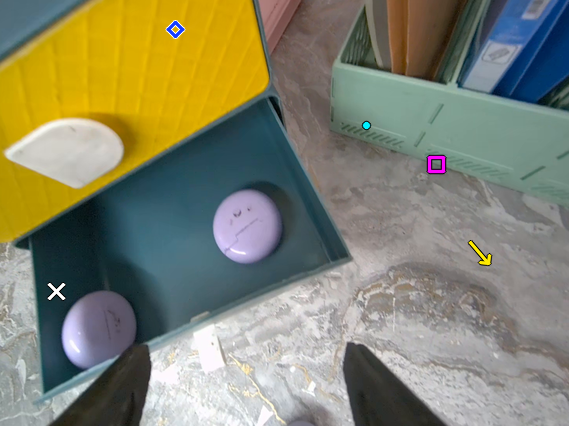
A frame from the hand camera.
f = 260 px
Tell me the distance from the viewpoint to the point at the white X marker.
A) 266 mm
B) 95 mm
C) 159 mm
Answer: C) 159 mm
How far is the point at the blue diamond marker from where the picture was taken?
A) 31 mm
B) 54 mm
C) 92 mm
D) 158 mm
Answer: C) 92 mm
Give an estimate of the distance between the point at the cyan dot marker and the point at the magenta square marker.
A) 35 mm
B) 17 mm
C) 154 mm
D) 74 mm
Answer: D) 74 mm
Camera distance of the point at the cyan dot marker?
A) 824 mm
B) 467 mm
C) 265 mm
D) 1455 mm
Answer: C) 265 mm
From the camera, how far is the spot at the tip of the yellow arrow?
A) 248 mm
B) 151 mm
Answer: A) 248 mm
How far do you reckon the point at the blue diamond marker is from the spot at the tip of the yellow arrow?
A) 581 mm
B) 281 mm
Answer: B) 281 mm
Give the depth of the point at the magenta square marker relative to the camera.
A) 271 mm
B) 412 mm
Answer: A) 271 mm
